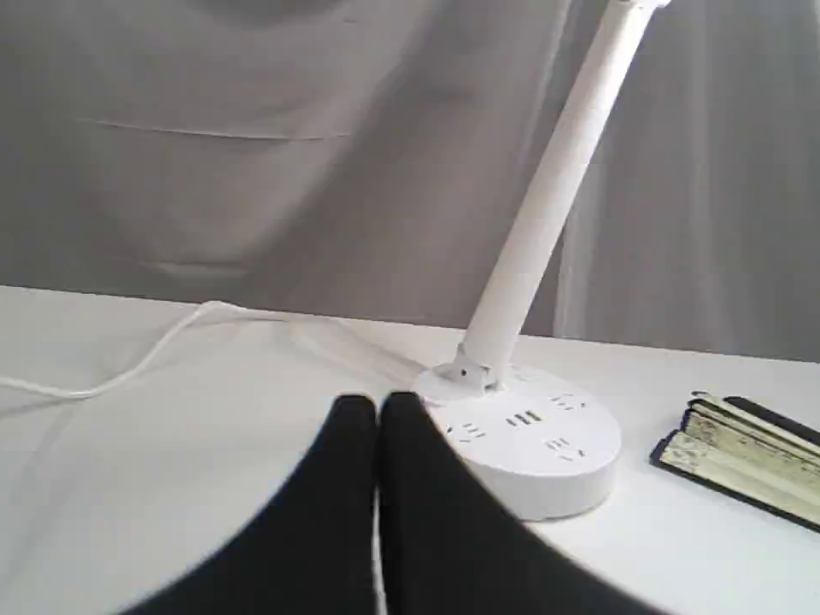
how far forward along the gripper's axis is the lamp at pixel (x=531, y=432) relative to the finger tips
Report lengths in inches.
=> About 12.6in
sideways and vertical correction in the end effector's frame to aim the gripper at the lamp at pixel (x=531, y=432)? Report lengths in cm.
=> Right by 10.6cm; down by 20.1cm
